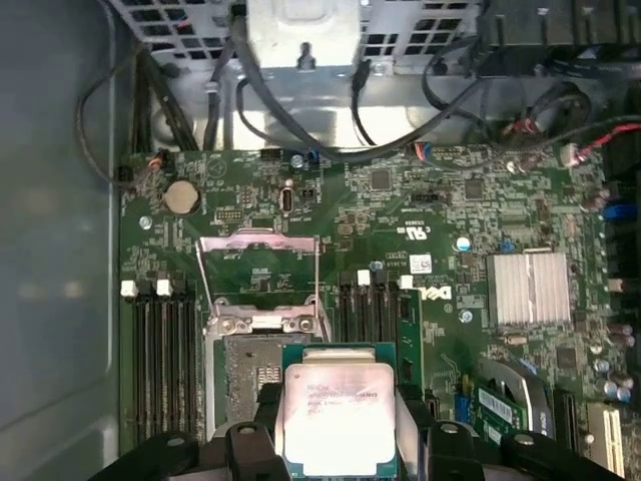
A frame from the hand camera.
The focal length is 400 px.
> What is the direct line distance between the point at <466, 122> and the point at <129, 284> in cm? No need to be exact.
23 centimetres
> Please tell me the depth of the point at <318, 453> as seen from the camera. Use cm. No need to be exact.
15 centimetres
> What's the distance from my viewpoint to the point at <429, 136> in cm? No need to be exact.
26 centimetres
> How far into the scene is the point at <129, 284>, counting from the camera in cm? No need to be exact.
22 centimetres
